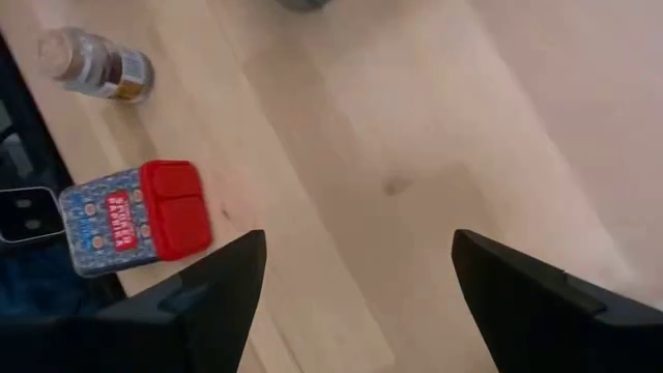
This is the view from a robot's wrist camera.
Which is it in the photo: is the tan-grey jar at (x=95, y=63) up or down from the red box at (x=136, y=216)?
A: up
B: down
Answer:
A
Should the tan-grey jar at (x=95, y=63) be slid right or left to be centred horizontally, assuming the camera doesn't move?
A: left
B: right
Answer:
B
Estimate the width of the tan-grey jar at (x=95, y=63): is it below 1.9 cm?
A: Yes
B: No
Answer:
B
